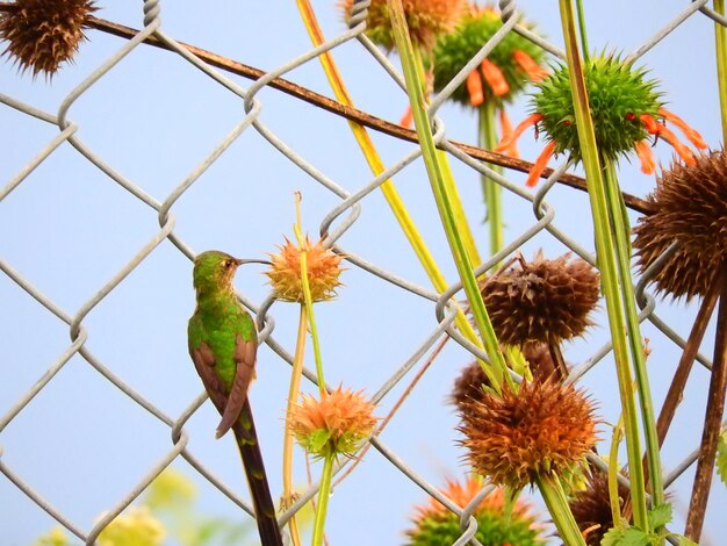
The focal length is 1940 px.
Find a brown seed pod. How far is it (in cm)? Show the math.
Location: (528, 432)
Opposite edges: (463, 445), (595, 419)
Size in pixels = sqrt((595 - 463)^2 + (445 - 419)^2) = 135 px
Physical size ≈ 4.7 cm
Depth = focal length * physical size / size in pixels = 1940 * 4.7 / 135 = 67.5 cm
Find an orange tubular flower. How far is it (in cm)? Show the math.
Location: (668, 137)
Opposite edges: (641, 114), (695, 162)
Size in pixels = sqrt((695 - 641)^2 + (162 - 114)^2) = 72 px
Physical size ≈ 2.8 cm
Depth = focal length * physical size / size in pixels = 1940 * 2.8 / 72 = 75.4 cm
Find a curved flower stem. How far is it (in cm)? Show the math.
Location: (635, 333)
Opposite edges: (610, 164), (661, 503)
Size in pixels = sqrt((661 - 610)^2 + (503 - 164)^2) = 343 px
Physical size ≈ 12.4 cm
Depth = focal length * physical size / size in pixels = 1940 * 12.4 / 343 = 70.1 cm
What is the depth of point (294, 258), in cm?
70.2
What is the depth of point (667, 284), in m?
0.81
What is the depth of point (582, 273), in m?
0.83
